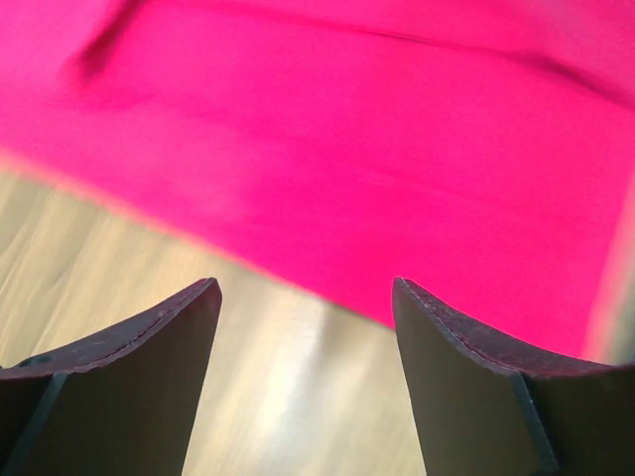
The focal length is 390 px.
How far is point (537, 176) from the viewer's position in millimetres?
261

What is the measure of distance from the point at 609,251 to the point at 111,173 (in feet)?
1.190

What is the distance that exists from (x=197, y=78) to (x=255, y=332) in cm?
20.6

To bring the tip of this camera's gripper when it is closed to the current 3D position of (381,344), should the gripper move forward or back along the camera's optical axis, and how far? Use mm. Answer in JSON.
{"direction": "forward", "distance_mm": 114}

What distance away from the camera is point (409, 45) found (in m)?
0.288

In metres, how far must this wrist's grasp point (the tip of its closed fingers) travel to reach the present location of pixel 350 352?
0.133

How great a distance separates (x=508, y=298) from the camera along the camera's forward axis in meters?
0.251

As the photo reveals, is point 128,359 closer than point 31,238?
Yes

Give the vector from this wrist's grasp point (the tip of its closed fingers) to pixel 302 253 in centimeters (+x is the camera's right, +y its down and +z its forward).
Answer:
(-0.7, -0.9, 12.7)

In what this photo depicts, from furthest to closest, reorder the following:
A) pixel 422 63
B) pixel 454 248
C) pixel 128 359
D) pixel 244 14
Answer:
pixel 244 14 > pixel 422 63 > pixel 454 248 > pixel 128 359

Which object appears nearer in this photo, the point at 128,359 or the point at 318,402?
the point at 128,359

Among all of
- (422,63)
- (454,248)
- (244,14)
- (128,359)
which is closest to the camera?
(128,359)

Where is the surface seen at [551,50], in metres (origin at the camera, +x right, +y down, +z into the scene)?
(0.161, -0.135, 0.269)

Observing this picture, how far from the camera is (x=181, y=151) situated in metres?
0.302

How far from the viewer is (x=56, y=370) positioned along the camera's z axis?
0.066 m

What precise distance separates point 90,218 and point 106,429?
28.6cm

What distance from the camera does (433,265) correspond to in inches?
10.35

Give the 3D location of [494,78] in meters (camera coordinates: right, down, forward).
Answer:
(0.124, -0.118, 0.274)

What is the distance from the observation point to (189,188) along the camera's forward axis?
0.295 meters

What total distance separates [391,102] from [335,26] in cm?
7.8

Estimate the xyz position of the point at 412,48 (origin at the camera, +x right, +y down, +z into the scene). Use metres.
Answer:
(0.068, -0.146, 0.287)

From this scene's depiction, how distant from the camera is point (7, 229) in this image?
0.324 m

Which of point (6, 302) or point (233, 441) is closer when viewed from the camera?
point (233, 441)

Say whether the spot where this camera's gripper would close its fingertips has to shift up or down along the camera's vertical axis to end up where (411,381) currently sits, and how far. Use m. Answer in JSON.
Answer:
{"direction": "down", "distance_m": 0.028}

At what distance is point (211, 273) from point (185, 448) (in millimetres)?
184

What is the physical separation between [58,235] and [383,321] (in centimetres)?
27.0

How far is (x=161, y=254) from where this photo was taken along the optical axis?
29.9cm
